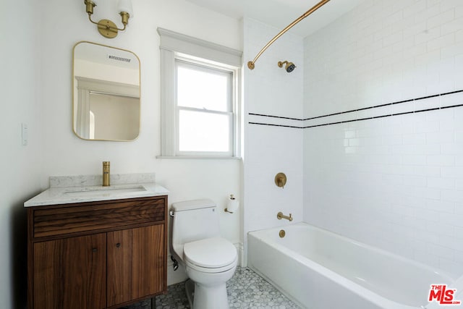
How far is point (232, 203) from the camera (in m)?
2.072
